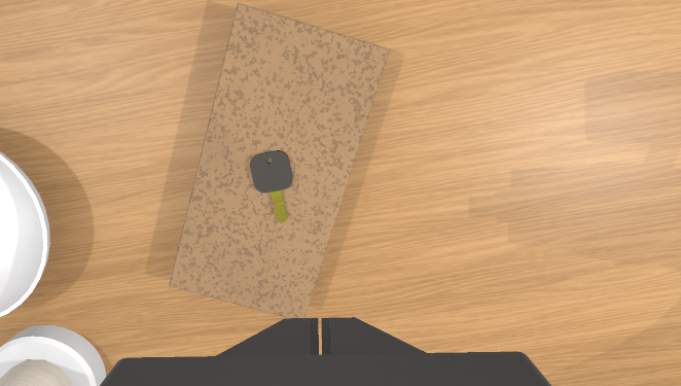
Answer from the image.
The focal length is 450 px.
I want to know how far the box located at (292, 114) is from the camera. (in m) -> about 0.30 m
Need depth of the key located at (273, 178) from the camera. (in m) -> about 0.31 m
Now determine: the spot at (541, 341) or the spot at (349, 26), which is farther from the camera? -> the spot at (541, 341)
What depth would a depth sensor at the camera report for the spot at (536, 145) in m? -> about 0.35 m
